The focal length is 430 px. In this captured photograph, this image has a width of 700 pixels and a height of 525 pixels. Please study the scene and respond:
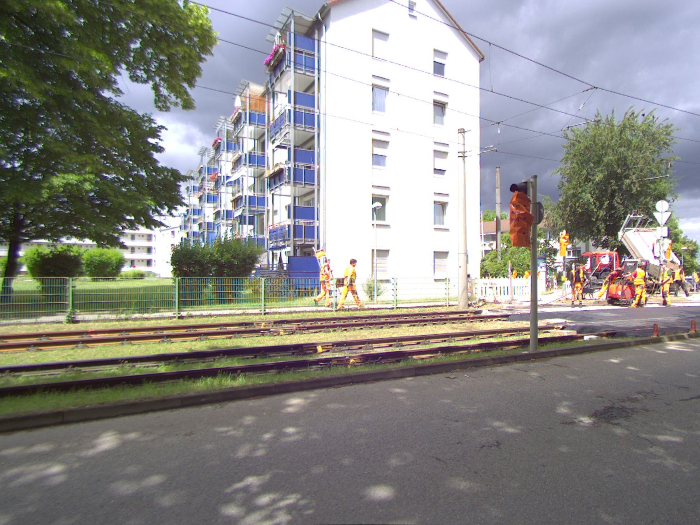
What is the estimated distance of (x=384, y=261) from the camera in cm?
2269

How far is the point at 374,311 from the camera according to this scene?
557 inches

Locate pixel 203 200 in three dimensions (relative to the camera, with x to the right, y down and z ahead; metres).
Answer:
(-15.03, -6.11, 45.00)

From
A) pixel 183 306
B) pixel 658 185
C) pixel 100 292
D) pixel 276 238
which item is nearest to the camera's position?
pixel 183 306

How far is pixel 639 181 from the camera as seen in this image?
45.4 meters

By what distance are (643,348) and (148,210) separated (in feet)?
52.6

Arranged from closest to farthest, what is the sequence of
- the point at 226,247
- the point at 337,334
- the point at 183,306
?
1. the point at 337,334
2. the point at 183,306
3. the point at 226,247

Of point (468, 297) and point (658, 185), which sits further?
point (658, 185)

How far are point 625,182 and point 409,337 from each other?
150ft

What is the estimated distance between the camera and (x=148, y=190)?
1562 cm

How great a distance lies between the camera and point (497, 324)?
12.1m

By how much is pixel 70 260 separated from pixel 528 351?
588 inches

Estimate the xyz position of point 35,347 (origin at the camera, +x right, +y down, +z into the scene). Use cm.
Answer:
(-584, 152, 825)

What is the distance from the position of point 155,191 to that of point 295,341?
947 centimetres

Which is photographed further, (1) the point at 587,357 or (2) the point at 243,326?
(2) the point at 243,326

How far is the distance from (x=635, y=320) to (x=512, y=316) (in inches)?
135

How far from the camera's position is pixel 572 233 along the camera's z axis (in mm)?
48867

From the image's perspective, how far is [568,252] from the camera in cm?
5927

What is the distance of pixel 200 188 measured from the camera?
45.0 metres

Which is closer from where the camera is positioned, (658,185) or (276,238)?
(276,238)

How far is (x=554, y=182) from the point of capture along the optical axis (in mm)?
50623

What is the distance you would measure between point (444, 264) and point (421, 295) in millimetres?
5976

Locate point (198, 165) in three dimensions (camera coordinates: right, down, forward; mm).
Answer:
(-15646, -9684, 45316)
